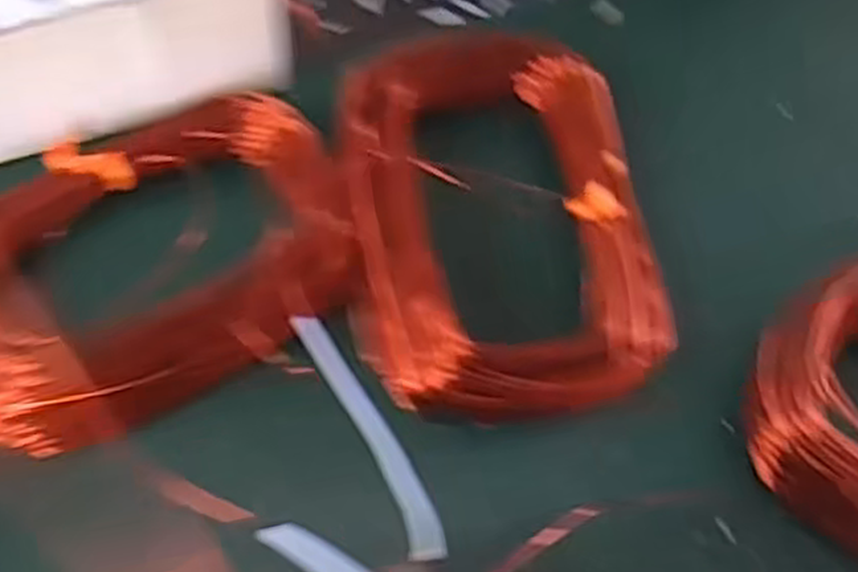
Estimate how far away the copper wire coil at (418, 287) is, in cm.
39.0
